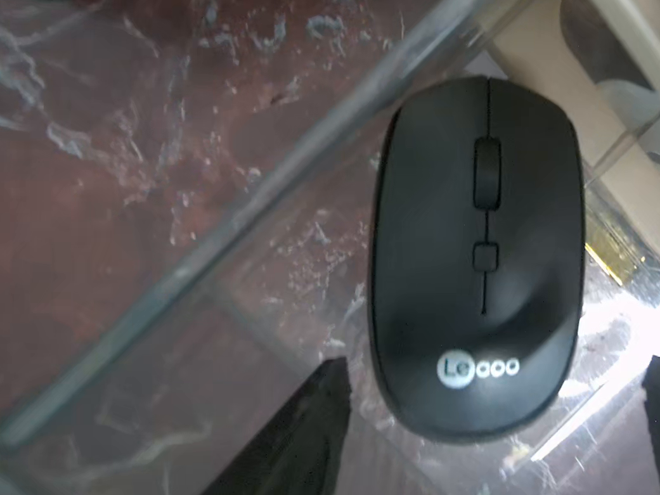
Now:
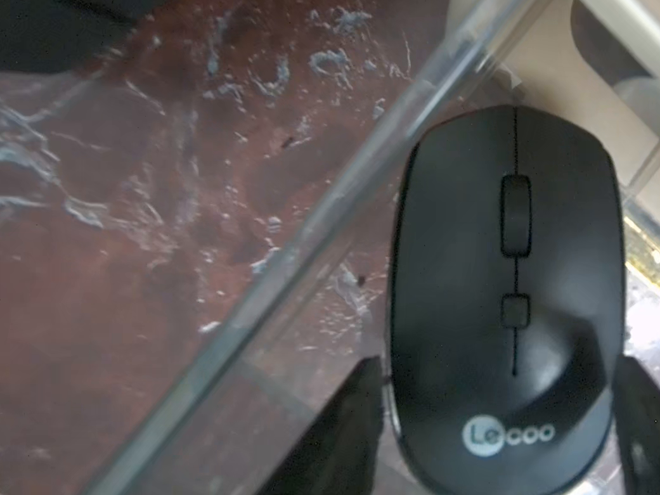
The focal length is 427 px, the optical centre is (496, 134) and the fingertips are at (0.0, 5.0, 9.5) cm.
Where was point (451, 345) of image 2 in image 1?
[427, 286]
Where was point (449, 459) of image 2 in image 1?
[424, 391]
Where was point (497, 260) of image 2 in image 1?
[469, 211]
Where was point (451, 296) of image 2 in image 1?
[427, 241]
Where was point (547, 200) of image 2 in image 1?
[516, 163]
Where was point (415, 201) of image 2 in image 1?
[396, 160]
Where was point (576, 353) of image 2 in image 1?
[540, 296]
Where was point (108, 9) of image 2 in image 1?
out of view
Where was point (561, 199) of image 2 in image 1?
[529, 164]
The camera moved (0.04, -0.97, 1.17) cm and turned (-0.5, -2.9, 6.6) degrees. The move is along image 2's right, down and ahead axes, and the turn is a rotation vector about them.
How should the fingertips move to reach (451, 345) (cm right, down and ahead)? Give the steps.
Match in image 1: (427, 286)
Lens distortion: small
With the camera's turn undone = (427, 286) rotated by (0.5, 2.9, -6.6) degrees = (467, 287)
Shift in y = 287 - 345 = -58 px
Pixels from centre = 287 - 134 = 153 px
Depth = (focal length * move down - pixels from centre * move ahead) / shift = (427 * (-0.97) - 153 * 1.17) / (-58) = (-414.19 - 179.01) / (-58) = -593.2 / (-58) = 10.2 cm
Right of the camera: about -1.1 cm
Down from the camera: about 4.7 cm
Offset = (right, down, depth) - fingertips = (-1.1, 4.7, 10.2) - (0.0, 5.0, 9.5) = (-1.1, -0.3, 0.7) cm
Between the fingers? maybe
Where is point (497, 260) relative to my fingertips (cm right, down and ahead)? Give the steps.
Match in image 1: (469, 211)
Lens distortion: small
With the camera's turn undone = (469, 211) rotated by (0.5, 2.9, -6.6) degrees = (499, 208)
Shift in y = 208 - 260 = -52 px
Pixels from centre = 208 - 134 = 74 px
Depth = (focal length * move down - pixels from centre * move ahead) / shift = (427 * (-0.97) - 74 * 1.17) / (-52) = (-414.19 - 86.58) / (-52) = -500.77 / (-52) = 9.6 cm
Right of the camera = (x - centre x) * depth / focal length = (497 - 496) * 9.6 / 427 = 0.0 cm
Down from the camera = (y - centre y) * depth / focal length = (260 - 134) * 9.6 / 427 = 2.8 cm
Offset = (right, down, depth) - fingertips = (0.0, 2.8, 9.6) - (0.0, 5.0, 9.5) = (0.0, -2.2, 0.1) cm
Between the fingers? no
